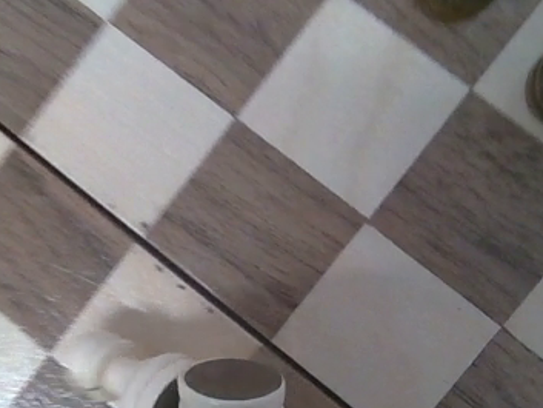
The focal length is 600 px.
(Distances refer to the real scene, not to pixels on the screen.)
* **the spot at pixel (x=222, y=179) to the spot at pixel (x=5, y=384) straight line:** 58 millimeters.
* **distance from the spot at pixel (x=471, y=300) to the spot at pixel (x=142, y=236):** 61 millimeters.
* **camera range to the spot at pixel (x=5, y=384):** 111 millimeters.
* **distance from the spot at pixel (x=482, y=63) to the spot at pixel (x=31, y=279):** 92 millimeters.
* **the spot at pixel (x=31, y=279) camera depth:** 112 millimeters.
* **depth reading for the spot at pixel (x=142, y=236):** 112 millimeters.
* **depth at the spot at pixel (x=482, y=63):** 113 millimeters.
